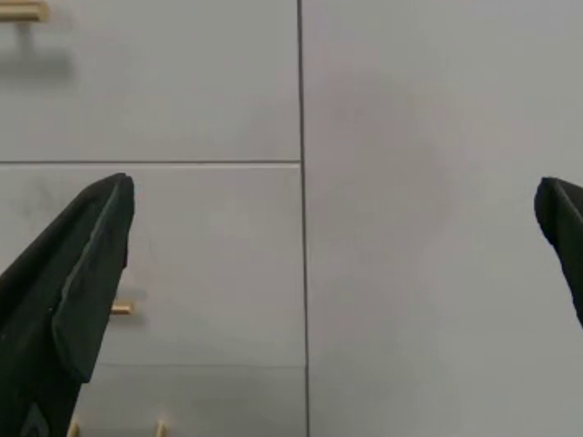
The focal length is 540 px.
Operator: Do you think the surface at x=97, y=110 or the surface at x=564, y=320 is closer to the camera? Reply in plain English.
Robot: Going with the surface at x=97, y=110.
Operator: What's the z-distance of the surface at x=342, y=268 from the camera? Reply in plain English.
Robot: 44.8 cm, roughly.
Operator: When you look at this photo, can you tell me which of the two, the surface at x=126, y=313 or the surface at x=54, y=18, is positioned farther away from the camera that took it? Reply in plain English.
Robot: Looks like the surface at x=126, y=313.
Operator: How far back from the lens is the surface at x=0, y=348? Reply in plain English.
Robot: The camera is 7.6 cm from the surface at x=0, y=348.
